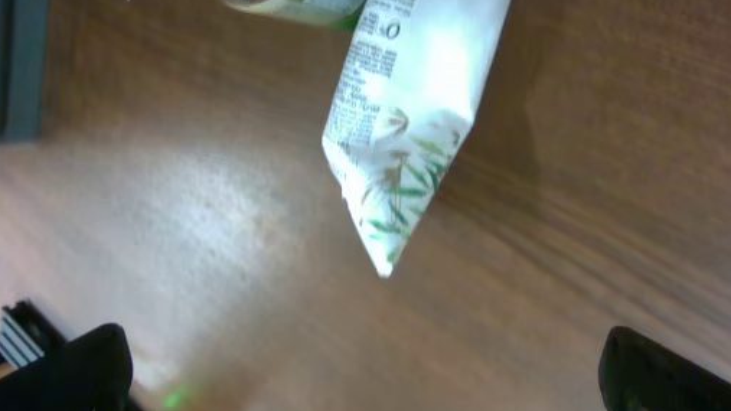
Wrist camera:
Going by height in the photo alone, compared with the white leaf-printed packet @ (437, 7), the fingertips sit lower.
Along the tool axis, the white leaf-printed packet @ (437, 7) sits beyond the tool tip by 4.7 inches.
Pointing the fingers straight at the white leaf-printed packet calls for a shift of 1.1 inches to the right and 2.2 inches up.
